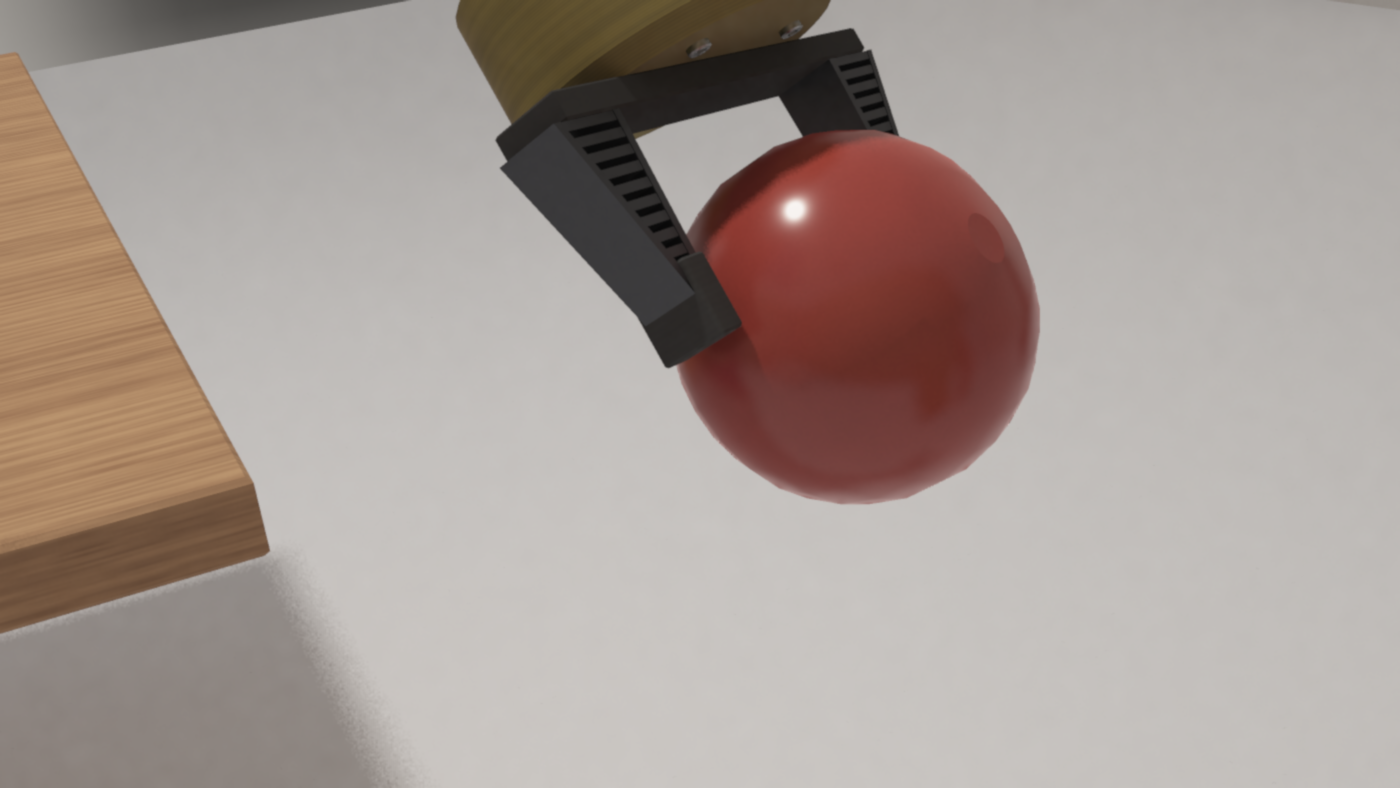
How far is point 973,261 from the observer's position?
1.036ft

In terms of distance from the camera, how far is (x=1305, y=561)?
158.2cm

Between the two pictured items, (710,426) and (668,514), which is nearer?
(710,426)

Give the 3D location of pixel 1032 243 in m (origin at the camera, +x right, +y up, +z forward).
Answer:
(0.488, 0.221, 2.507)

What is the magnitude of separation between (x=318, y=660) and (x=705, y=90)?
4.522ft

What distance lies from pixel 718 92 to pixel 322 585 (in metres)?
1.50

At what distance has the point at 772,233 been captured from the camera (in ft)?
1.03

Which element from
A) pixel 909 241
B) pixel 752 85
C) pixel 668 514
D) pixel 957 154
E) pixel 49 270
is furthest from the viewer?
pixel 957 154

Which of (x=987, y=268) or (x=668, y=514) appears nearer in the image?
(x=987, y=268)

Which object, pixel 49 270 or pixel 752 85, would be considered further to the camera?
pixel 49 270

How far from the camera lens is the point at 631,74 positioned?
0.32 meters

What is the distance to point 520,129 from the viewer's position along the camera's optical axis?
1.009 ft

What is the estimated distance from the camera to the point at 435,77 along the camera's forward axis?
4.19 meters

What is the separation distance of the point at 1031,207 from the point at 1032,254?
227mm

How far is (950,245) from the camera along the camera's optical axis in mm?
314

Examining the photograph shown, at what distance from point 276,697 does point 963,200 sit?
4.479 feet

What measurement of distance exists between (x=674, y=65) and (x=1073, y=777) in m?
1.10

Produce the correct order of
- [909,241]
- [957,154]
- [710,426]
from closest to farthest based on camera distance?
1. [909,241]
2. [710,426]
3. [957,154]

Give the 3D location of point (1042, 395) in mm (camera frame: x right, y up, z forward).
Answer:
(401, -2, 1999)

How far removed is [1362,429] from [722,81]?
1.64m

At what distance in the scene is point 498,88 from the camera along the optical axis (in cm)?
34.0

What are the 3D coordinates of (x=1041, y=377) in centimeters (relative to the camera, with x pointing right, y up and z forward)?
(41.0, 2.0, 204.8)

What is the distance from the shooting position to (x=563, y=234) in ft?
1.02
